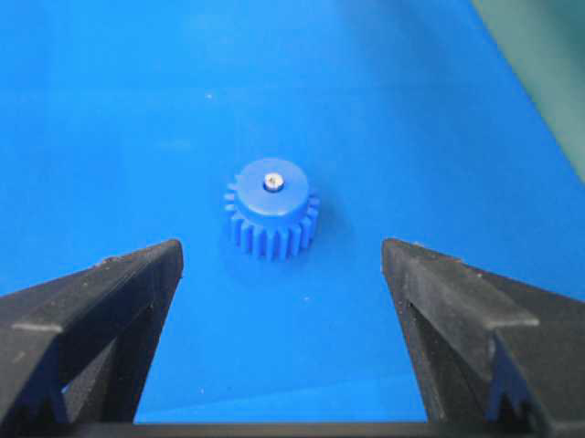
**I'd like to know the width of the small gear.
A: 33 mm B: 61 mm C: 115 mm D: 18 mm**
B

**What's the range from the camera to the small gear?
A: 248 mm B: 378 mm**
B

